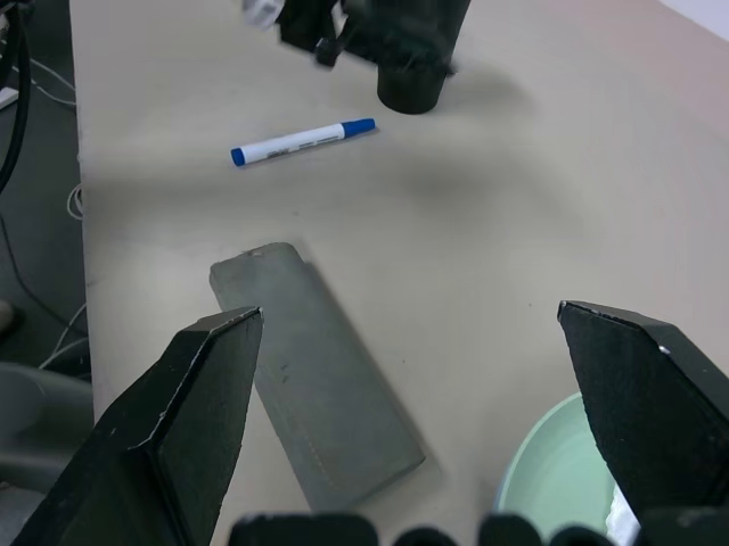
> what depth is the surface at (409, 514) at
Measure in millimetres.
216
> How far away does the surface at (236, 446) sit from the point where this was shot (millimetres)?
86
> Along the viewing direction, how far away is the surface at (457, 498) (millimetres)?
221
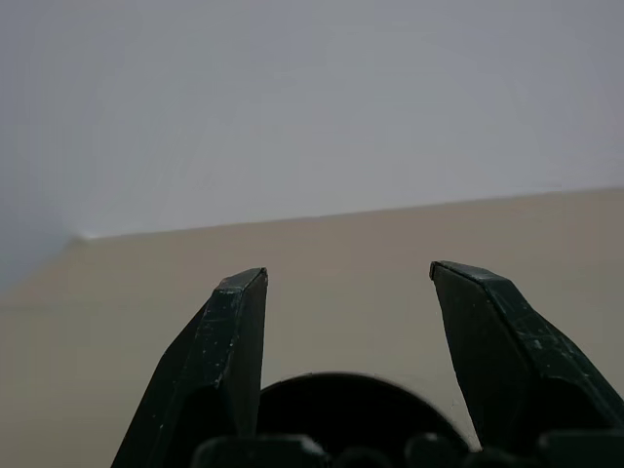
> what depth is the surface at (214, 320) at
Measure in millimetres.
70
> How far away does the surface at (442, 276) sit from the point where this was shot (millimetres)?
98
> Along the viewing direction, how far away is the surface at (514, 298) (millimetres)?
73
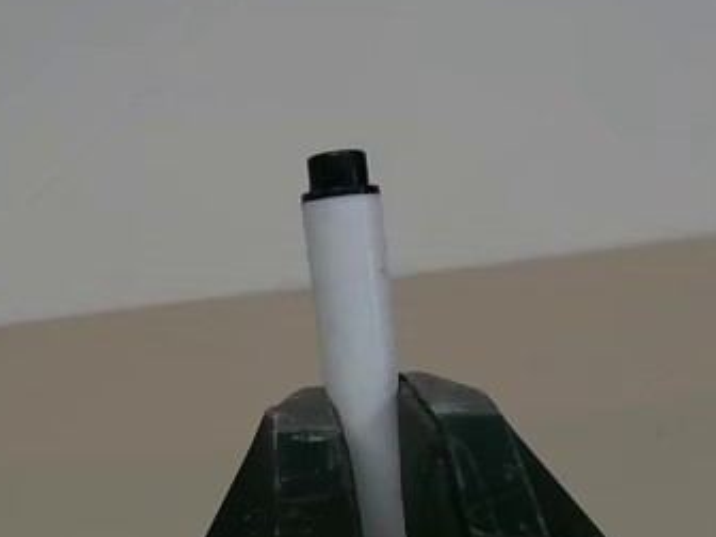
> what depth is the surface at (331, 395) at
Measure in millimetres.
93
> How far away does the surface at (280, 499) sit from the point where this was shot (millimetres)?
70
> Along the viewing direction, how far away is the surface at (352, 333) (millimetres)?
93
